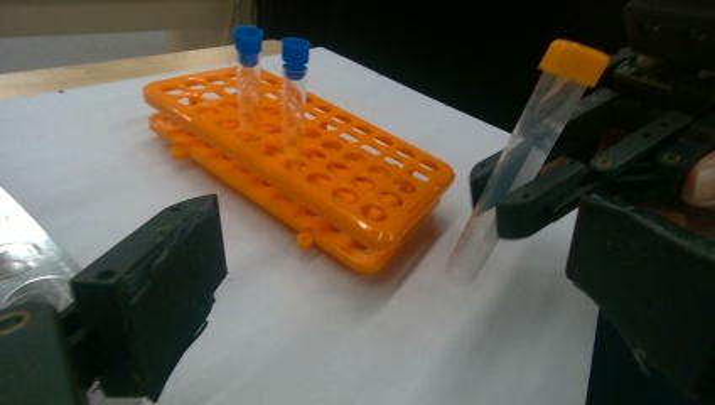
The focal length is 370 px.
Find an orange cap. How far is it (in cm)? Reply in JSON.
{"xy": [572, 61], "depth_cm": 12.5}
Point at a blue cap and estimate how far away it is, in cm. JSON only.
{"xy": [247, 32], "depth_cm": 21.4}
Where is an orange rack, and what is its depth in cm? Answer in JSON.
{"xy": [363, 189], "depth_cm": 25.1}
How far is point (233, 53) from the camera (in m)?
0.580
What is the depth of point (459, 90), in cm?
112.5
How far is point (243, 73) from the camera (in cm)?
22.9
